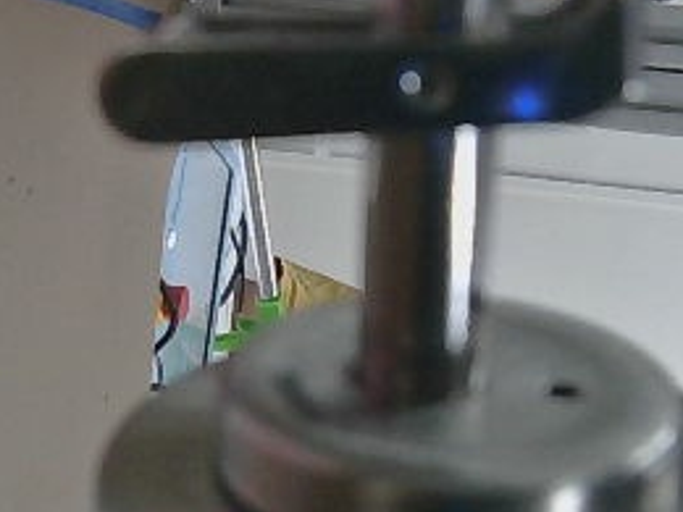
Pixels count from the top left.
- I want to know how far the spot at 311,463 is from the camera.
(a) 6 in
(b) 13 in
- (a) 6 in
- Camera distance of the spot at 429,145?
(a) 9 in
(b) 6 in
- (b) 6 in
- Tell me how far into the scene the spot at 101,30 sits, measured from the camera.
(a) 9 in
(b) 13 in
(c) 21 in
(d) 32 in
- (c) 21 in
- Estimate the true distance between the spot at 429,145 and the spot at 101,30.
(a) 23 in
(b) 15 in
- (b) 15 in
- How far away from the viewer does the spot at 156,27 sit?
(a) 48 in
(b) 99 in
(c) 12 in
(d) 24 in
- (d) 24 in
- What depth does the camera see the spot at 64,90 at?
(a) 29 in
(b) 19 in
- (b) 19 in
